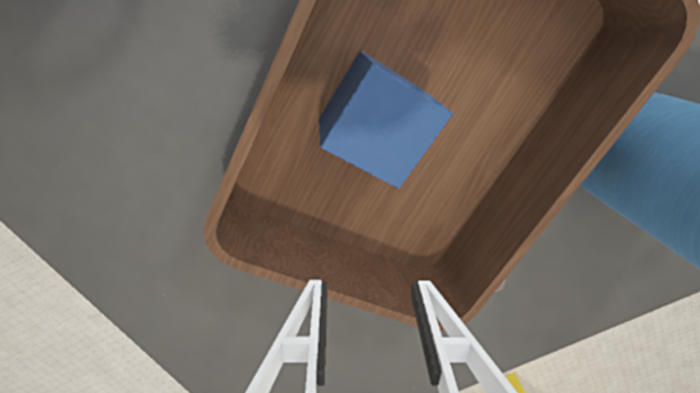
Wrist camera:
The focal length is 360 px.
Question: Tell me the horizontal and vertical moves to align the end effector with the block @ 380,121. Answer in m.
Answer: right 0.011 metres / up 0.017 metres

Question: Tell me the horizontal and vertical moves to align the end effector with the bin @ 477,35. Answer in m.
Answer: right 0.070 metres / up 0.048 metres

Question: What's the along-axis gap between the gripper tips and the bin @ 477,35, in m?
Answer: approximately 0.135 metres

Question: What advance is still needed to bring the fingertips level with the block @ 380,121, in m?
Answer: approximately 0.082 metres

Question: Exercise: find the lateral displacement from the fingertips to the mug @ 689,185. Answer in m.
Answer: right 0.156 metres

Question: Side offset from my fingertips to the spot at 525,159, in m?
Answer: right 0.107 metres

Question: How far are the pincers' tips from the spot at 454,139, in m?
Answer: approximately 0.146 metres

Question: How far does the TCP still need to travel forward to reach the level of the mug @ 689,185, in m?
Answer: approximately 0.068 metres

